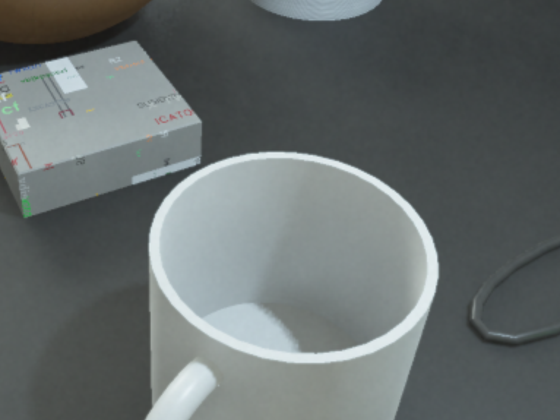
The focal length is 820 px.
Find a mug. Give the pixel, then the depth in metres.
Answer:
(287, 291), 0.330 metres

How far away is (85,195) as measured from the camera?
0.371 metres

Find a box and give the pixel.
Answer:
(85, 126)

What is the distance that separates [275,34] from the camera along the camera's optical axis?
49.1 centimetres

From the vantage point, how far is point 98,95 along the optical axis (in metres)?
0.387

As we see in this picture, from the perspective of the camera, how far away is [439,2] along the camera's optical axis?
0.534 m

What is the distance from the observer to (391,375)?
9.67 inches

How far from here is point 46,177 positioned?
35.1cm

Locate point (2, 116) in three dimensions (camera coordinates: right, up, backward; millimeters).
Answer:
(-129, 43, -369)

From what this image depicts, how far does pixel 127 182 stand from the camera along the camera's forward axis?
0.380 metres

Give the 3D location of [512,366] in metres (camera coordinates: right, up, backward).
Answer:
(0.087, -0.059, -0.330)

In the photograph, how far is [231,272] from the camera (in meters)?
0.317
